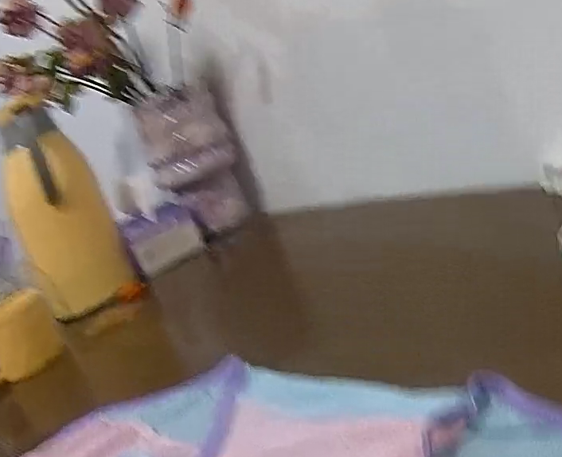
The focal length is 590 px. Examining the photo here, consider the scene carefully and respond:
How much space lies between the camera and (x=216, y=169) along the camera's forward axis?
902 millimetres

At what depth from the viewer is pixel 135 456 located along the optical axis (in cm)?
36.3

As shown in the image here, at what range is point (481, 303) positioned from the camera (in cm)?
39.1

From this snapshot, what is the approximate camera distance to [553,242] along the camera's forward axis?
446 millimetres

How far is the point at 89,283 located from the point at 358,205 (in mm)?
374

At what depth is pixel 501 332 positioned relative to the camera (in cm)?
34.7

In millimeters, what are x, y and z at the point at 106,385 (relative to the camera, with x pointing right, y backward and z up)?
(-165, -521, -136)

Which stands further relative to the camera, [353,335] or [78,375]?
[78,375]

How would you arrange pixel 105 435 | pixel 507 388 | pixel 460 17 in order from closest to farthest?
1. pixel 507 388
2. pixel 105 435
3. pixel 460 17

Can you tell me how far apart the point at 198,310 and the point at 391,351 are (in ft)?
0.923

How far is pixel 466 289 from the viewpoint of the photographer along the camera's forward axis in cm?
42.2

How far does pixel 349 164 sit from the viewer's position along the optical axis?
31.64 inches

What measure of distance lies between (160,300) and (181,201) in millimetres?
226

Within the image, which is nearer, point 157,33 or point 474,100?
point 474,100

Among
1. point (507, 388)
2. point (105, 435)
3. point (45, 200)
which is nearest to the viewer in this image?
point (507, 388)

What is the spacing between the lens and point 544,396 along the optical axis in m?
0.270

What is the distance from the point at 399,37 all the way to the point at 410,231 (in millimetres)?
242

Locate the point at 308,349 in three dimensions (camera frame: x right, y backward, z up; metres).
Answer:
(0.019, -0.427, -0.087)

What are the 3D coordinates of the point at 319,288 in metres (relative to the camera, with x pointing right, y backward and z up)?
(0.035, -0.535, -0.054)

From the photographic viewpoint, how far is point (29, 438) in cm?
47.9

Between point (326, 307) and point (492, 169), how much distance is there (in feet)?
0.951

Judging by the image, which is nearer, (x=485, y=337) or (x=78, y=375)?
(x=485, y=337)

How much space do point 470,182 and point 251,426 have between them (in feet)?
1.454
